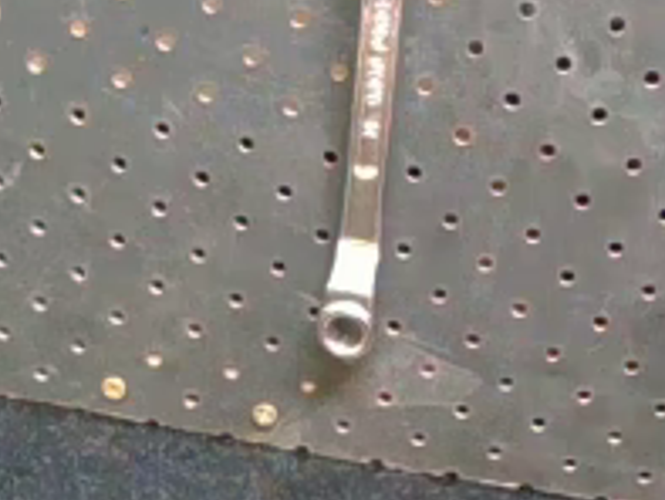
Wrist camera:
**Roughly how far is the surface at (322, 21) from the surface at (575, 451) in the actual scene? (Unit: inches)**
6.3 in.

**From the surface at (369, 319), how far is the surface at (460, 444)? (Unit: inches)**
2.4 in.

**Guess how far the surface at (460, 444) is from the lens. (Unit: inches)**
14.3 in.

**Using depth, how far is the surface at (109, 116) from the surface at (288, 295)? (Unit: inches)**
3.0 in.

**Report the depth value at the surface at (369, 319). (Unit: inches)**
13.2 in.

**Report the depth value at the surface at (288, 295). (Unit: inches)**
14.1 in.

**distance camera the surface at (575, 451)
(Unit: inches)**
14.0 in.

